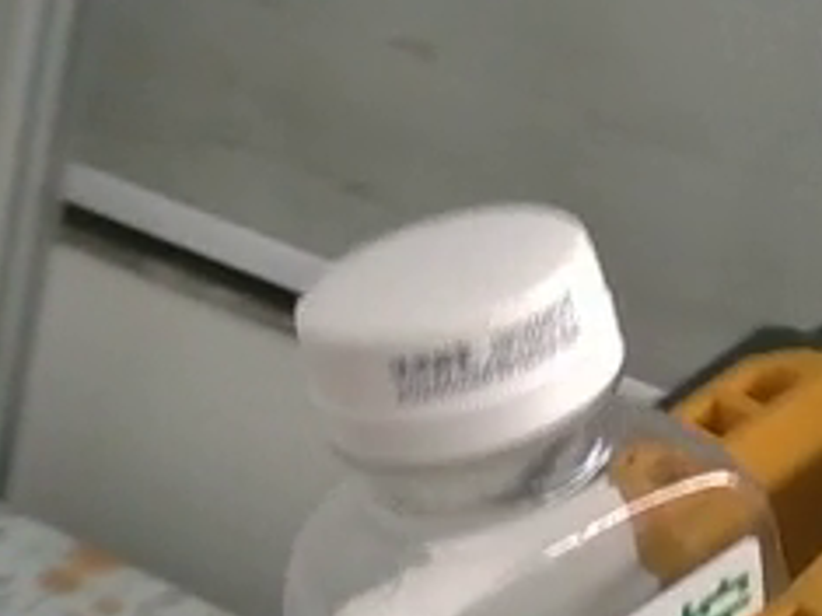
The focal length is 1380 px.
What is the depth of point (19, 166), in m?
0.92
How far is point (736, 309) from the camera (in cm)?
84.7
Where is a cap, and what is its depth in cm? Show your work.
Location: (456, 337)
Endpoints: (309, 377), (609, 295)
Size in pixels = √((609 - 309)² + (377 - 295)²) = 311 px
True size ≈ 3.8 cm
Distance from the camera = focal length · true size / size in pixels = 1380 · 3.8 / 311 = 16.9 cm
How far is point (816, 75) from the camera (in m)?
0.79
